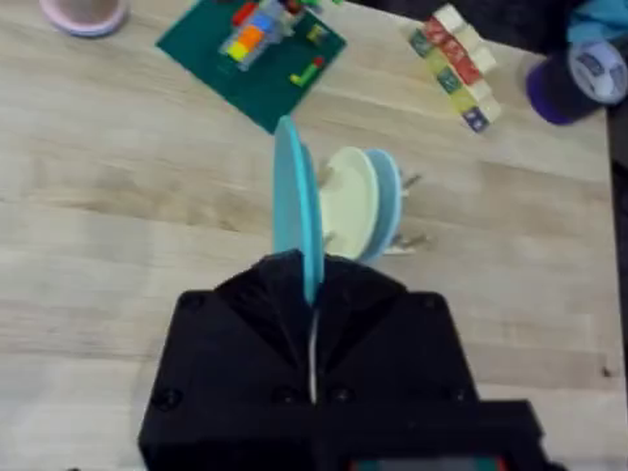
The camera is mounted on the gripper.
Query: Which one's further back, the light blue plate at <382, 196> or the rack at <408, 245>?
Result: the rack
Query: Pixel <469, 89> is how far from the camera?
Result: 58.8 cm
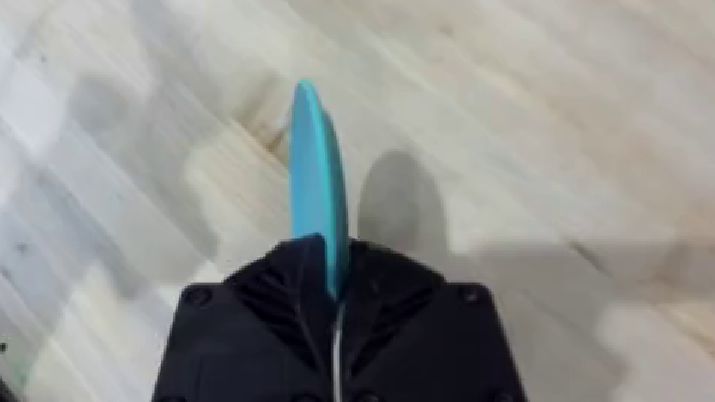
Query: Which one's further back, pixel <140, 122> or pixel <651, 9>?
Result: pixel <140, 122>
Query: Pixel <139, 244> is how far from the camera?
Result: 42.4 cm
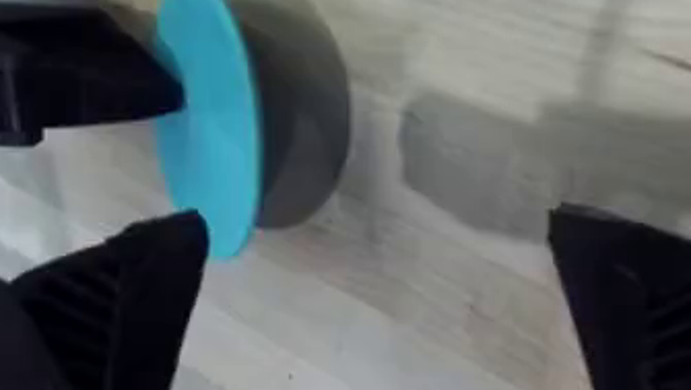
Query: Which one's further back, pixel <246, 67> or pixel <236, 372>?
Result: pixel <236, 372>
Query: The turquoise plate at <209, 141> is how far from the camera?
Result: 31.2 cm
